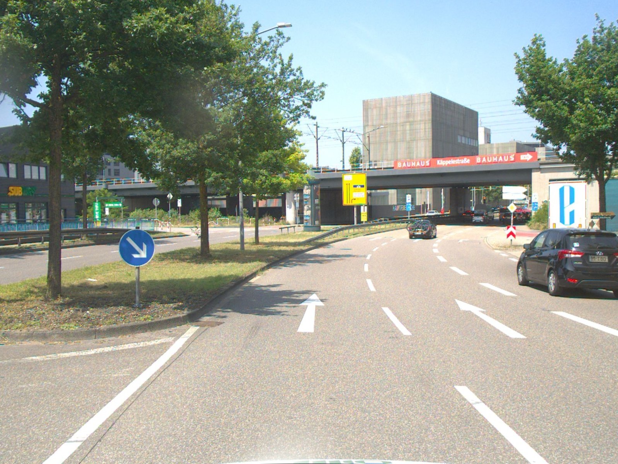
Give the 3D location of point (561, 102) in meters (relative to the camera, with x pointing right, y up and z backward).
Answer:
(8.49, 4.15, -20.96)

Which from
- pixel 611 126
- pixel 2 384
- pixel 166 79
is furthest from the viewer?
pixel 611 126

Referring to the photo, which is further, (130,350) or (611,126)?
(611,126)

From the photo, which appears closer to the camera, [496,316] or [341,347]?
[341,347]

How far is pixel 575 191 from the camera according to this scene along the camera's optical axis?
32436mm

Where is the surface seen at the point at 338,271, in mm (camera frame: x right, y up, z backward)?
(967, -1236, -20440)

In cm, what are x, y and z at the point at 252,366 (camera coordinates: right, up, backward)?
(-63, -144, -704)

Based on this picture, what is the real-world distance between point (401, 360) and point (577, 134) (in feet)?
48.4

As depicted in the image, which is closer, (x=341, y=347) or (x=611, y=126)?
(x=341, y=347)

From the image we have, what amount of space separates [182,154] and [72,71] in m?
6.87

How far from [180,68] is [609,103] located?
50.4 ft

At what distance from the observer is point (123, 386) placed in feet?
20.1

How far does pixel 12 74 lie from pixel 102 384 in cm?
499

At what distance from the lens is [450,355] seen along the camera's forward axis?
25.7 feet

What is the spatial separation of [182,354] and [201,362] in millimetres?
532

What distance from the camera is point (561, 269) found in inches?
586

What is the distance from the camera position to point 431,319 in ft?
35.3

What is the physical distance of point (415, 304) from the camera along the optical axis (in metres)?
12.7

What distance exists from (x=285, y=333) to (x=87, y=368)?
3.10 m

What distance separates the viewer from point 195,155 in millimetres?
19522

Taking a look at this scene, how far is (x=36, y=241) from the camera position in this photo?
35435 mm

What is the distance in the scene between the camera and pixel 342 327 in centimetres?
971

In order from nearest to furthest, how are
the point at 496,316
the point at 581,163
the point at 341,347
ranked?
the point at 341,347, the point at 496,316, the point at 581,163
